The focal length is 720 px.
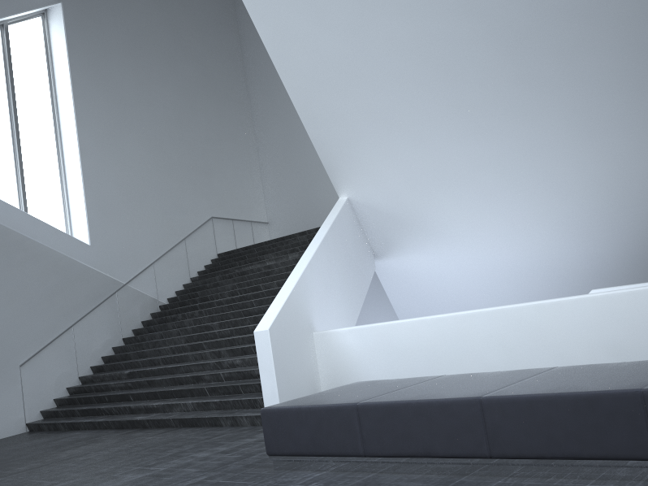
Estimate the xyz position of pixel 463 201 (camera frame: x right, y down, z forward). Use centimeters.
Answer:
(261, -79, 1352)

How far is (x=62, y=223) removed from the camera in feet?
54.1

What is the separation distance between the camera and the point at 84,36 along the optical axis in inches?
687

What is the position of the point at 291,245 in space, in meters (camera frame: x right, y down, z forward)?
(-0.83, 0.05, 18.12)

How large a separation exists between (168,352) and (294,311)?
4.78 meters

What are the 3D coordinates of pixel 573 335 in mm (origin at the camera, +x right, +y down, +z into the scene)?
(2981, 1099, 8663)

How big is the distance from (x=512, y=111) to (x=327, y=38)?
3.14m

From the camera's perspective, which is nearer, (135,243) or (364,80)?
(364,80)

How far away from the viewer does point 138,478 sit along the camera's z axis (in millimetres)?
7301

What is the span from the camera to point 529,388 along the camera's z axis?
534 centimetres

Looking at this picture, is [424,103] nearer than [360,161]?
Yes

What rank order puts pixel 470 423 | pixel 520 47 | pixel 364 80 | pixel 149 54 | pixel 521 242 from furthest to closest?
pixel 149 54, pixel 521 242, pixel 364 80, pixel 520 47, pixel 470 423

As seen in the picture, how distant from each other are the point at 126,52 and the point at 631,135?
13304mm

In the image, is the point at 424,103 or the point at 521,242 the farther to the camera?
the point at 521,242

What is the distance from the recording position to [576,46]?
950 centimetres

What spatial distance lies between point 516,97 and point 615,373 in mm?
6206

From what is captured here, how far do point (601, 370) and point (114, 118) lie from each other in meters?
14.9

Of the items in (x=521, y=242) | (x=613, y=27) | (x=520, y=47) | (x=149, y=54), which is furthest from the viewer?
(x=149, y=54)

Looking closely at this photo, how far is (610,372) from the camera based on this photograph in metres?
5.50

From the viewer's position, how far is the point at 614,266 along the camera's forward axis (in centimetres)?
1309

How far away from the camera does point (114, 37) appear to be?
18516 millimetres

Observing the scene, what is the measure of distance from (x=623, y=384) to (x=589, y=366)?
122cm

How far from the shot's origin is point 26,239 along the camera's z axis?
1470 centimetres
